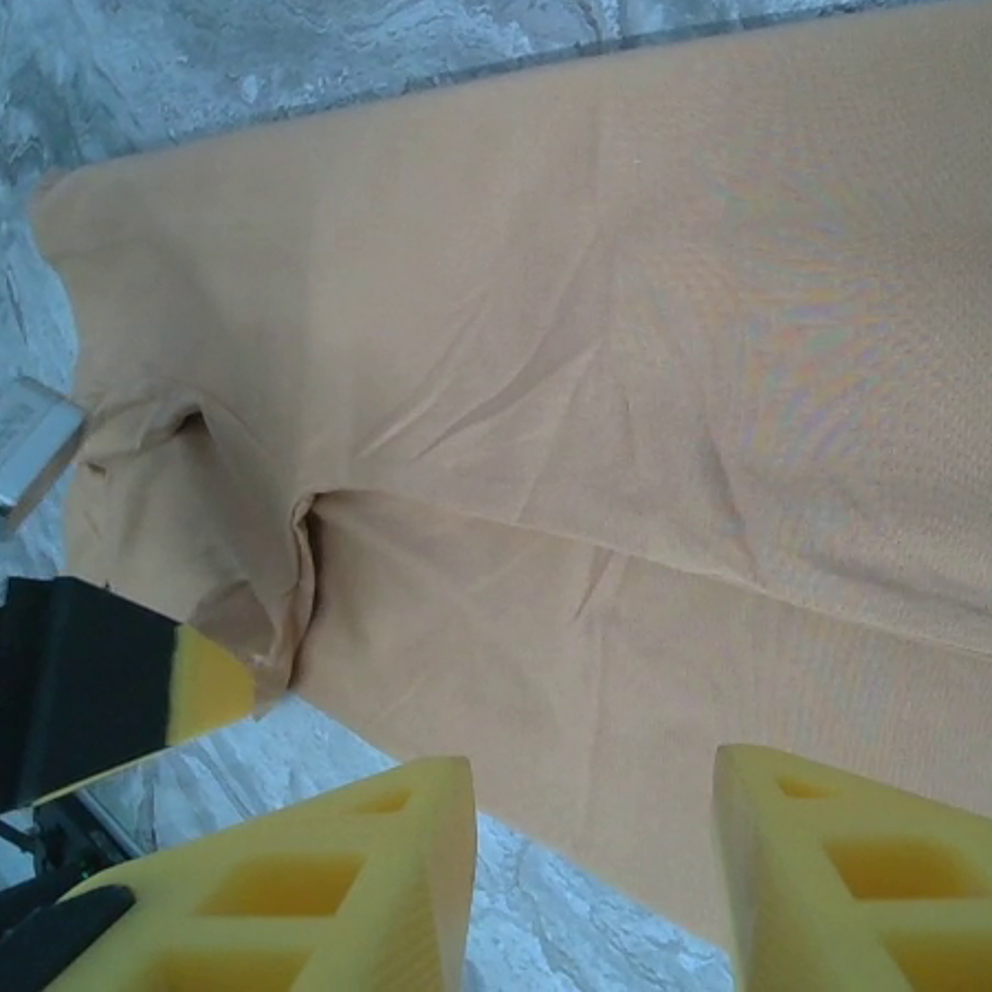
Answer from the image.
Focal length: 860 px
If we only count the gripper's forward direction, how far is the tan cloth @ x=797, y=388 from the fingertips? 10.7 cm forward.
Side of the tan cloth with respect to the end effector: left or right? Going by the photo, right.
How far is the tan cloth from the tool's pointing line, up or down, in the wrist camera image? A correction of 0.7 cm up.
